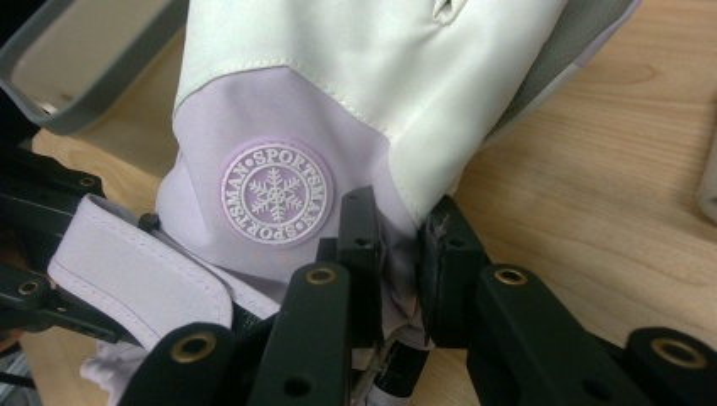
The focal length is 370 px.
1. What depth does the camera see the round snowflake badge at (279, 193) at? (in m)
The depth is 0.094 m.
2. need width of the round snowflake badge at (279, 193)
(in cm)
2.7 cm or so.
